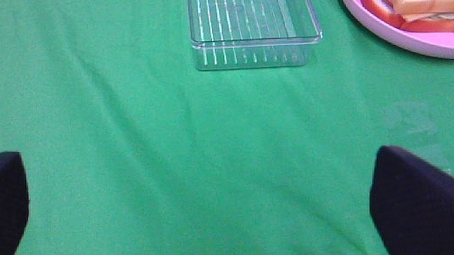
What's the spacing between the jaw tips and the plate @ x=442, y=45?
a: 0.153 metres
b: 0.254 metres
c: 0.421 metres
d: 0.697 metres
c
